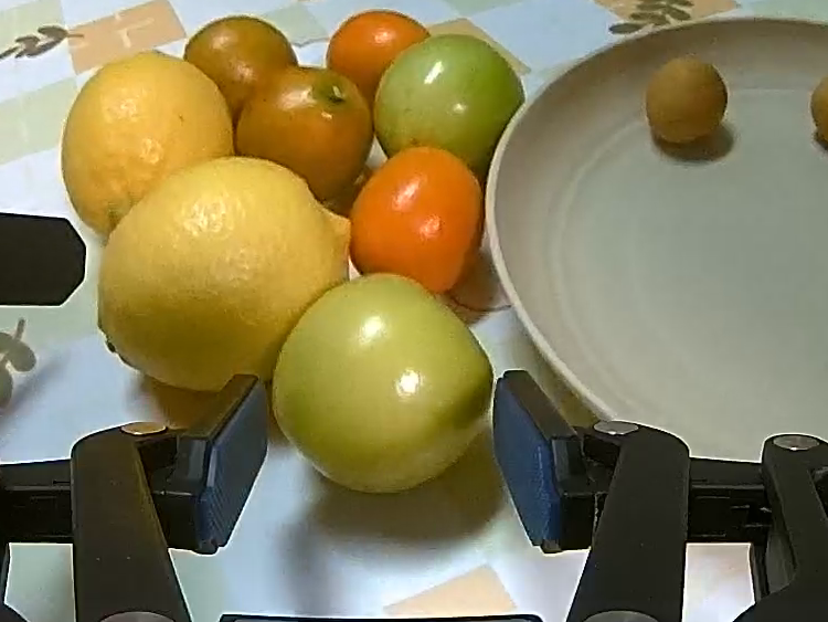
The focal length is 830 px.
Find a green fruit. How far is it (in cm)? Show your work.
Location: (381, 382)
Edge pixels: (309, 307), (451, 466)
Apparent span = √((451 - 309)² + (466 - 307)²) = 213 px
Real span ≈ 4.4 cm
Depth = focal length × real span / apparent span = 830 × 4.4 / 213 = 17.1 cm
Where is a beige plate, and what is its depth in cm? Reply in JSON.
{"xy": [817, 299], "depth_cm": 20.0}
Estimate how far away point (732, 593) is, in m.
0.138
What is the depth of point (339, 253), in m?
0.197
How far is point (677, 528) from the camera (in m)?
0.074
